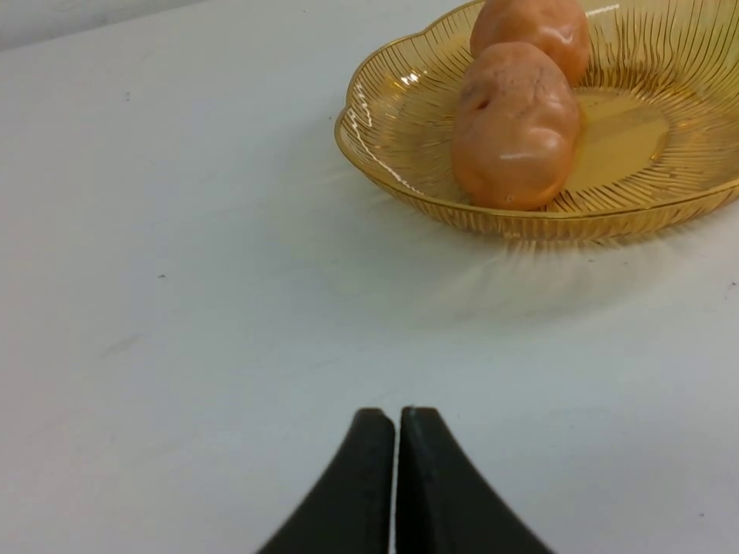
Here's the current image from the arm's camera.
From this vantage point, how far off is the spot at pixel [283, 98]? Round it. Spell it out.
Twenty inches.
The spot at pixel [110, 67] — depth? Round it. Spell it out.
Twenty-four inches.
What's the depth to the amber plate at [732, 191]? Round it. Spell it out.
Eleven inches.
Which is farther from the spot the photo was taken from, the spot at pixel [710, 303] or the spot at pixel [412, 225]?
The spot at pixel [412, 225].
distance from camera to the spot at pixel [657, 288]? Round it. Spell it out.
Twelve inches.
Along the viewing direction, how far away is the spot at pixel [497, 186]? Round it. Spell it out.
Twelve inches.
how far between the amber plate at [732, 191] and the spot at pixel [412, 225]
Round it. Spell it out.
Six inches.
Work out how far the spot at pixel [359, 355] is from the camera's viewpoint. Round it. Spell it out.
Twelve inches.
